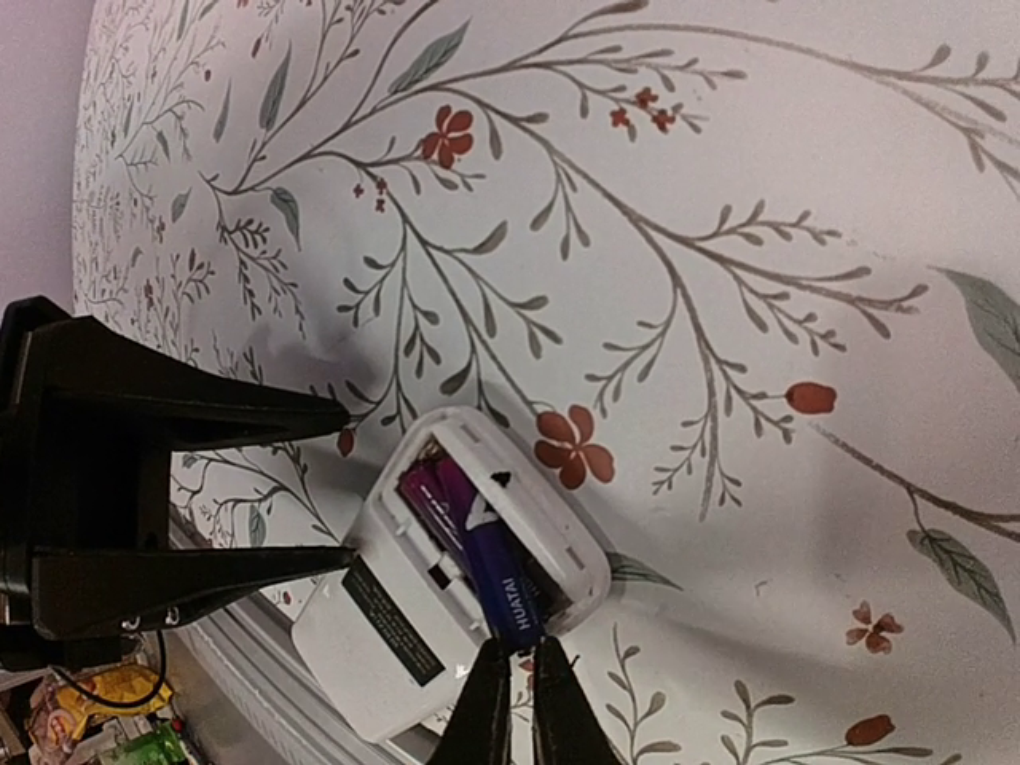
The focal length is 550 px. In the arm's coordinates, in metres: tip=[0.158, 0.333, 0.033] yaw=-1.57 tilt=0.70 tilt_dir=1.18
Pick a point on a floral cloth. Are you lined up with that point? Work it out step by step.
Floral cloth: at (698, 239)
Spot straight below the gripper: (551, 631)
Gap right in the image ≈ 0.021 m
Gap up in the image ≈ 0.075 m
Image right, in the arm's axes = (cos(yaw), sin(yaw)) = (cos(-1.57), sin(-1.57)) = (0.001, -1.000)
Image up, in the arm's axes = (-sin(yaw), cos(yaw)) = (1.000, 0.001)
Move = gap right × image right + gap up × image up = 0.021 × (0.001, -1.000) + 0.075 × (1.000, 0.001) = (0.075, -0.021) m
Target = tip + move = (0.158, 0.333) + (0.075, -0.021) = (0.233, 0.312) m
Length of the move = √(0.075² + (-0.021)²) = 0.078 m
Lined up (within 0.02 m)? 0.078 ≥ 0.02, so no
